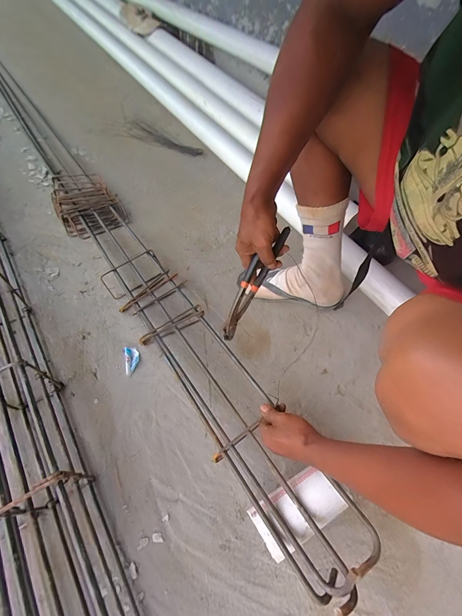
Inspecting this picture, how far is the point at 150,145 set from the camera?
106.2 cm

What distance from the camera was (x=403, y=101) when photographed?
1.278 ft

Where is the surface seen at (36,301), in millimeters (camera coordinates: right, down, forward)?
(-473, -16, 687)

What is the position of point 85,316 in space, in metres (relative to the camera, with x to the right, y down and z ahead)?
(-0.346, 0.019, 0.672)

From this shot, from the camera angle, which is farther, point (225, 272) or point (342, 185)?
point (225, 272)

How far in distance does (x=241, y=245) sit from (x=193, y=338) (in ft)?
0.930

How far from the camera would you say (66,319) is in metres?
0.663

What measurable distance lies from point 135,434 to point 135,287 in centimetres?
35.2

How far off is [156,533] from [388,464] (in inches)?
15.39

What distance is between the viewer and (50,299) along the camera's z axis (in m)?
0.693

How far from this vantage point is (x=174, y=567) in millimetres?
442

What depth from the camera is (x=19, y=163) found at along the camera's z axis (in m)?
0.974

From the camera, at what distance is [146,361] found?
24.27 inches

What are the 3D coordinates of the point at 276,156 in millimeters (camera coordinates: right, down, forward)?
(62, -204, 382)

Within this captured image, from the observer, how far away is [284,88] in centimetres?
33.3

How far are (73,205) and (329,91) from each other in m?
0.755

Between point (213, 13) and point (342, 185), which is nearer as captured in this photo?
point (342, 185)

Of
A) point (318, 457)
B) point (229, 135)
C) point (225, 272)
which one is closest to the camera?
point (318, 457)

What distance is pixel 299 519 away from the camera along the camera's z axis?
0.419m

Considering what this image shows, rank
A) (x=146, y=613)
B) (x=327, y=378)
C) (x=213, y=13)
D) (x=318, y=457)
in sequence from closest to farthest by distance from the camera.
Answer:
1. (x=318, y=457)
2. (x=146, y=613)
3. (x=327, y=378)
4. (x=213, y=13)

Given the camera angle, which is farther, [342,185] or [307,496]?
[342,185]

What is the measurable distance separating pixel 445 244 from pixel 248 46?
1.402 meters

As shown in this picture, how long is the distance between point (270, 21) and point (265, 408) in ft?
4.539
